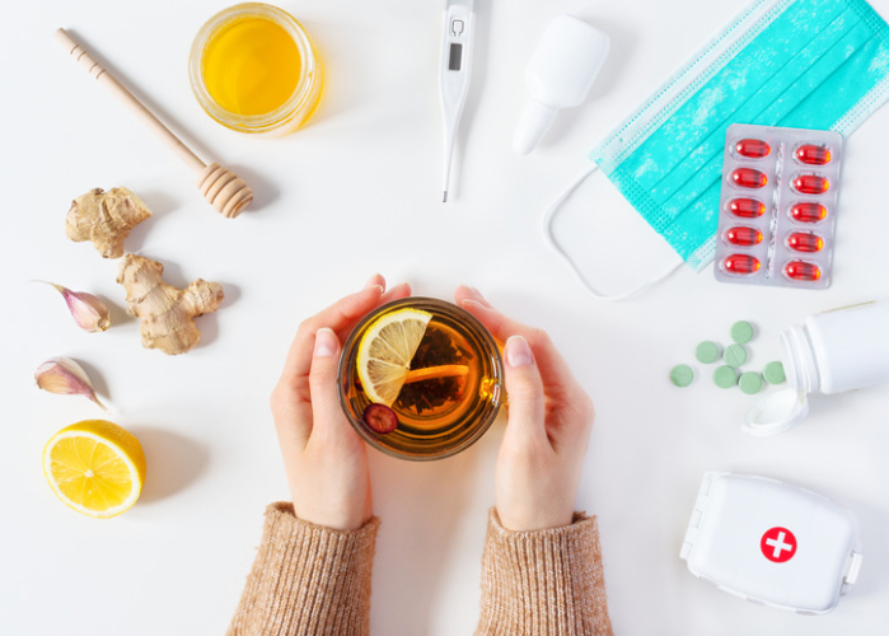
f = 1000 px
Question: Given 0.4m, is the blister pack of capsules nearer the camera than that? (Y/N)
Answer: N

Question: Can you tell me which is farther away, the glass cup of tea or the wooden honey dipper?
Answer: wooden honey dipper

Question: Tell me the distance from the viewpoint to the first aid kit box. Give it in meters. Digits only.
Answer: 0.593

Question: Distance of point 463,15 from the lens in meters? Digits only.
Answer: 0.598

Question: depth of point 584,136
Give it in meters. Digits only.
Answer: 0.613

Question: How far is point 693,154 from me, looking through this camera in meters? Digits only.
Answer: 0.613

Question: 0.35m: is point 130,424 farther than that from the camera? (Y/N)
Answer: Y

